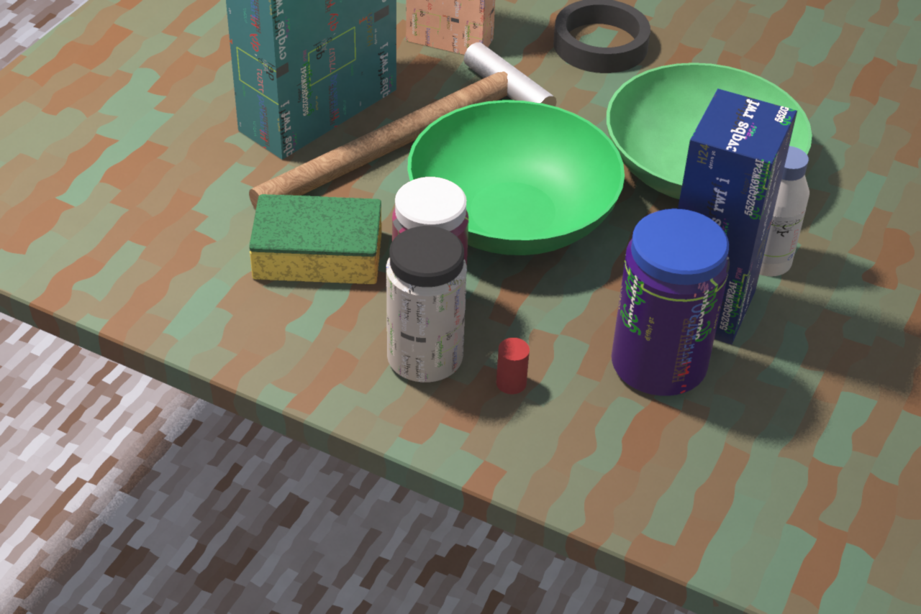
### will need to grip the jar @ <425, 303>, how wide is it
Roughly 0.2 feet

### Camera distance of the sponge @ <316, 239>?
Roughly 4.3 feet

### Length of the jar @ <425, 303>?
Roughly 0.4 feet

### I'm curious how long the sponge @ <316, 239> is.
Roughly 0.4 feet

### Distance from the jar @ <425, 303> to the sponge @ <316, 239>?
Roughly 0.6 feet

